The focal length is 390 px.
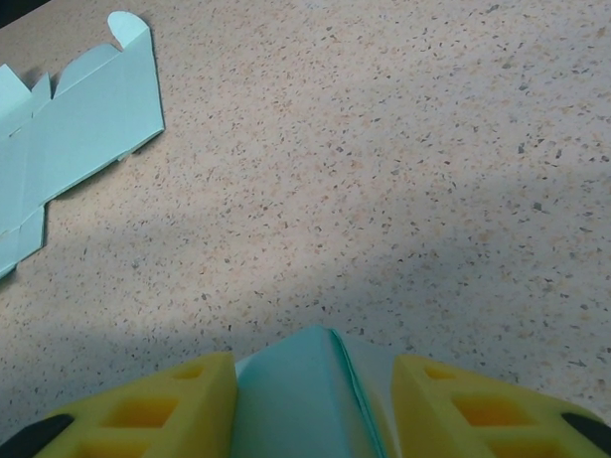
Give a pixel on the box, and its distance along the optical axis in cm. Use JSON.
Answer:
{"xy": [307, 395], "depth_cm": 9.4}

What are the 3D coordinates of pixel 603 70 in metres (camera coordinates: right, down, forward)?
(0.144, -0.077, 0.185)

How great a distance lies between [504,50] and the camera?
213 millimetres

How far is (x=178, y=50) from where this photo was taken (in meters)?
0.359

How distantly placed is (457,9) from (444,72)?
0.047 m

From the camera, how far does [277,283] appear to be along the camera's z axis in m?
0.223

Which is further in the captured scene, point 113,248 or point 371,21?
point 113,248

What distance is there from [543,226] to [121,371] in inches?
10.11

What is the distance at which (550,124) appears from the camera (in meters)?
0.187

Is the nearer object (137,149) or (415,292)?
(415,292)

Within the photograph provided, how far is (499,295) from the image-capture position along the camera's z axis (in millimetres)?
170

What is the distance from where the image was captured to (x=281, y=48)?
0.296 metres

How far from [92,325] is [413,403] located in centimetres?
26.8

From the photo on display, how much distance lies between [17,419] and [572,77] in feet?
1.344

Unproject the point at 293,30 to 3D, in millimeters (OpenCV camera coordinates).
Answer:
(-9, -152, 297)

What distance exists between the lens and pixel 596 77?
0.608 ft

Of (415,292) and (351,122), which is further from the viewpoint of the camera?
(351,122)

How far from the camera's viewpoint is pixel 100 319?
0.908 ft
